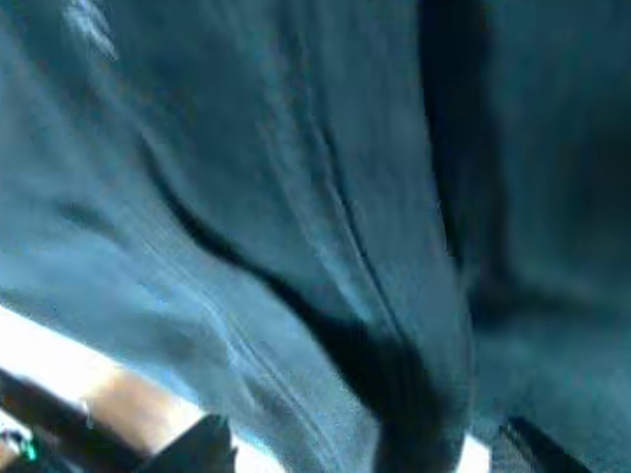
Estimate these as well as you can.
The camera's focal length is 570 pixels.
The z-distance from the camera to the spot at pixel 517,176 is 4 inches.
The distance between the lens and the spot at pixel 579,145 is 3 inches.
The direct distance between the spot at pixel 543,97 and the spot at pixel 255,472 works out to 10 inches.
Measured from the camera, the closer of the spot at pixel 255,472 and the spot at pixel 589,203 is the spot at pixel 589,203.
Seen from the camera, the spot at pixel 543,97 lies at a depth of 3 inches.
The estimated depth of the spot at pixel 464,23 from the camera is 3 inches.
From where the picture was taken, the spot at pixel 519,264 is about 4 inches away.
